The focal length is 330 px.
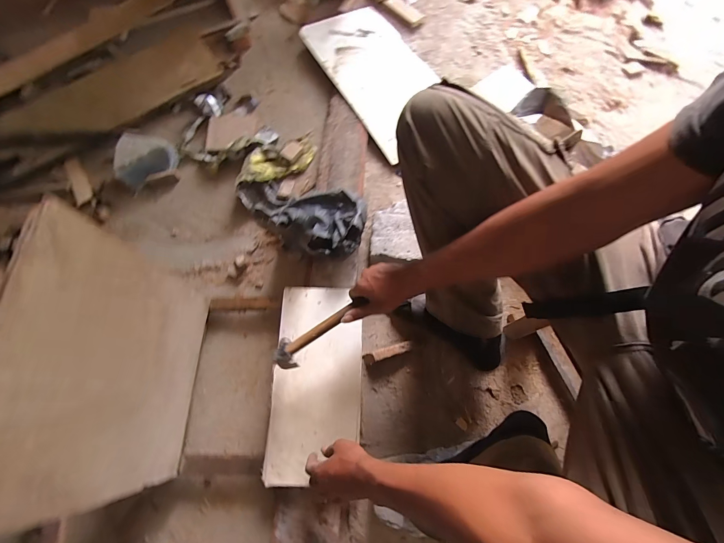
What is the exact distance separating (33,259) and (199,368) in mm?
422

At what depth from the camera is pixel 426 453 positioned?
0.613 m

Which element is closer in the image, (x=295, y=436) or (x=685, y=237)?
(x=685, y=237)

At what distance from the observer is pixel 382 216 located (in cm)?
74.6

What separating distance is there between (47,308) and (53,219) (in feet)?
0.337

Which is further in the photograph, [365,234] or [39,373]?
[365,234]

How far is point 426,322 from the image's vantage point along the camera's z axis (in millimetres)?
670

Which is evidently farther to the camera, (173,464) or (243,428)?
(243,428)

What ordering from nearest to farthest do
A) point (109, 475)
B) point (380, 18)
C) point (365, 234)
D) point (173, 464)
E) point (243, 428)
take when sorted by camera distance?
point (109, 475)
point (173, 464)
point (243, 428)
point (365, 234)
point (380, 18)

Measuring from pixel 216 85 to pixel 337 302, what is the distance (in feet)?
2.509

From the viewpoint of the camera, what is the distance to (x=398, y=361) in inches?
27.23

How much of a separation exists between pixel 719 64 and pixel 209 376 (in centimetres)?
168.8

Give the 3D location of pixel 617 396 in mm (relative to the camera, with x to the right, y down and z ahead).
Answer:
(253, 124, 323)

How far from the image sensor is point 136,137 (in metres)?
0.840

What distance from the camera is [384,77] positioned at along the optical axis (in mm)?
944

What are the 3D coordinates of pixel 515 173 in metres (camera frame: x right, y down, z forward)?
(0.194, -0.124, 0.412)

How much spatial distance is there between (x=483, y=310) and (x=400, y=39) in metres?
0.901

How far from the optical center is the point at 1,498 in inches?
12.71

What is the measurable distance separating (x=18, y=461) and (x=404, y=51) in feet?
3.890

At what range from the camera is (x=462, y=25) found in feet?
3.346

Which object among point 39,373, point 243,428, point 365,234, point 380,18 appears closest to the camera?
point 39,373

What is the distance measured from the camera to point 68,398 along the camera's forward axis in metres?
0.404

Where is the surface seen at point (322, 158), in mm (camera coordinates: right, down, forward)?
(-101, -291, 837)
